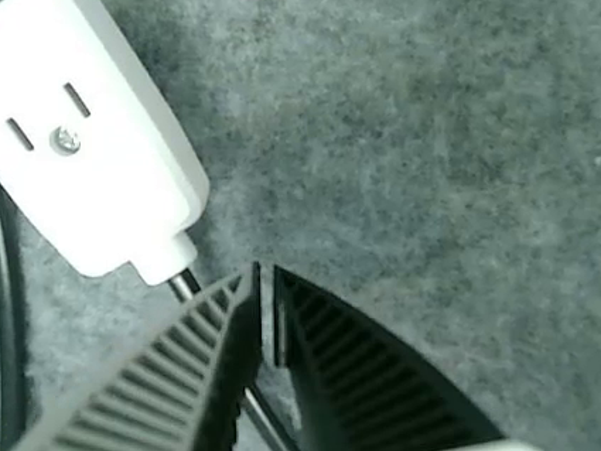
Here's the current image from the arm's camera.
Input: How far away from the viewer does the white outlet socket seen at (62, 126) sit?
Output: 4.5 in
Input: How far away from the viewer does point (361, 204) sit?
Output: 5.2 in
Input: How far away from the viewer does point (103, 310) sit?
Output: 5.6 in
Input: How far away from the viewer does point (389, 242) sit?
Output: 5.3 in
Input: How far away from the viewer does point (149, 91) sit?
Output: 4.7 in
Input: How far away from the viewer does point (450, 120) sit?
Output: 5.1 in
